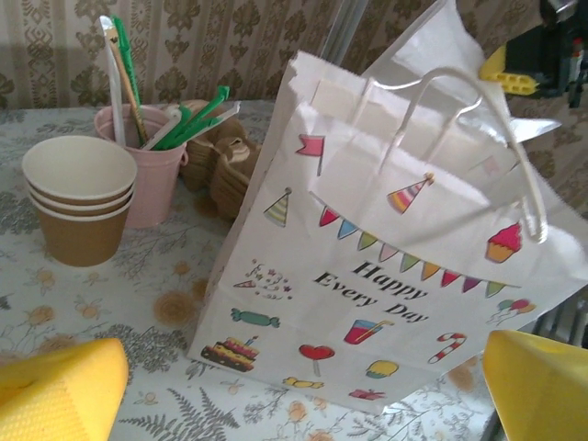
Pushing the thin white loop handle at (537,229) leftward: does that bring it nearer the image centre? Answer: yes
Which of left or right would make the claim 'the thin white loop handle isn't on the gripper's ___' a lie, judging by the camera view? Answer: right
